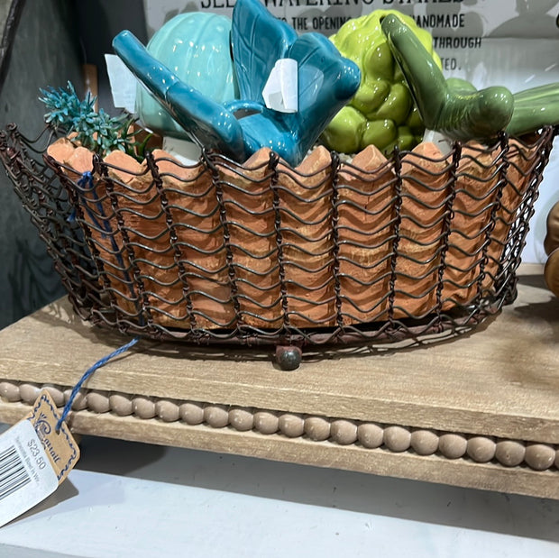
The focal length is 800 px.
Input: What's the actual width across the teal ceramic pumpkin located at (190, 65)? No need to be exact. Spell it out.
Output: Seven centimetres
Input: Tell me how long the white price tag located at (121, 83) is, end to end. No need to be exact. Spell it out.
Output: Four centimetres
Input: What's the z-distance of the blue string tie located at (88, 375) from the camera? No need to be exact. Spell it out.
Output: Forty-two centimetres
